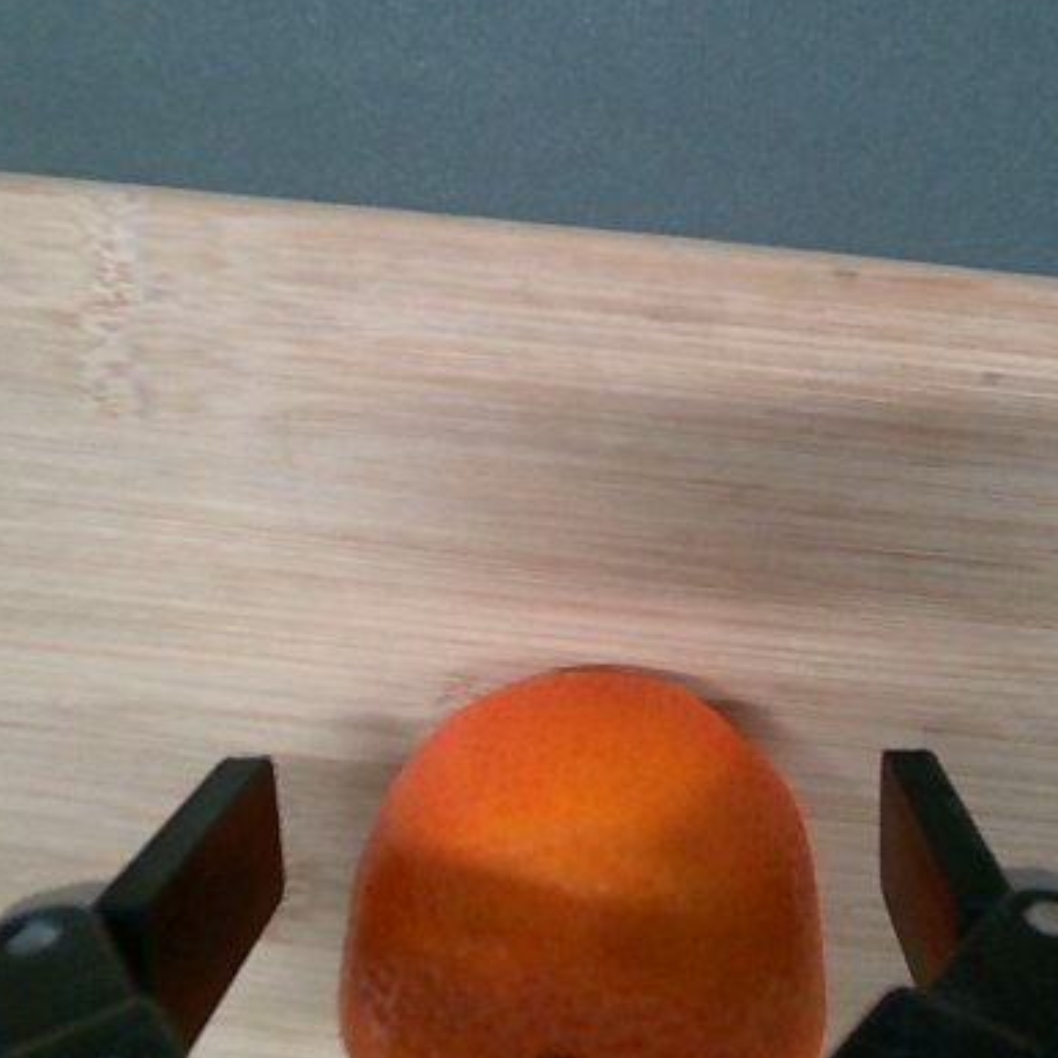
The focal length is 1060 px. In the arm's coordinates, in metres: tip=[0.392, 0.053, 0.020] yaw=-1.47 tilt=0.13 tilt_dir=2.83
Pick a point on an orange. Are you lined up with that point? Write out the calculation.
Orange: pixel (583, 892)
Spot straight below the gripper: (584, 825)
Gap right in the image: about 0.004 m
Gap up in the image: about 0.013 m, ignoring height (the point only appears below the landing spot because of the viewpoint)
Image right, in the arm's axes = (cos(yaw), sin(yaw)) = (cos(-1.47), sin(-1.47)) = (0.101, -0.995)
Image up, in the arm's axes = (-sin(yaw), cos(yaw)) = (0.995, 0.101)
Move = gap right * image right + gap up * image up = 0.004 * (0.101, -0.995) + 0.013 * (0.995, 0.101) = (0.013, -0.003) m
Goal = tip + move = (0.392, 0.053) + (0.013, -0.003) = (0.405, 0.050) m
Length of the move = sqrt(0.013^2 + (-0.003)^2) = 0.013 m
Lined up (within 0.02 m)? 0.013 < 0.02, so yes
